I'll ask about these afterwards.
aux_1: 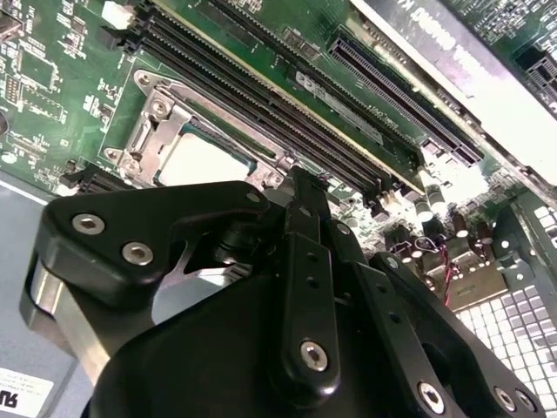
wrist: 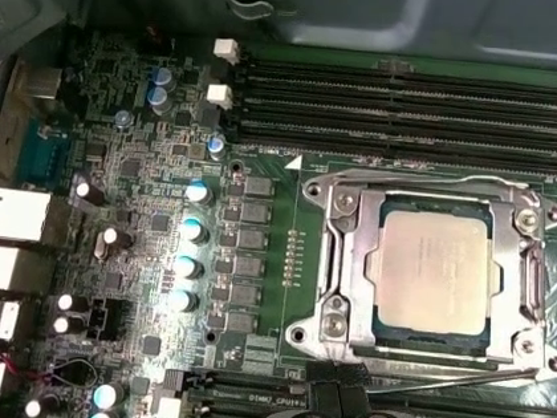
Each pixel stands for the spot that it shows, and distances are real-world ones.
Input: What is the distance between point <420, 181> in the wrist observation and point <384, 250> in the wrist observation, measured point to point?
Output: Approximately 31 mm
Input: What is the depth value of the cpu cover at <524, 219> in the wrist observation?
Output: Approximately 194 mm
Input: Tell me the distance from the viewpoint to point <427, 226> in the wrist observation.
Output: Approximately 194 mm
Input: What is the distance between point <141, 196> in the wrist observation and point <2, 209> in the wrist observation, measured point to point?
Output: Approximately 49 mm
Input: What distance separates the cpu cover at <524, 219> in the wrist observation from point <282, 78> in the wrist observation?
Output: Approximately 111 mm
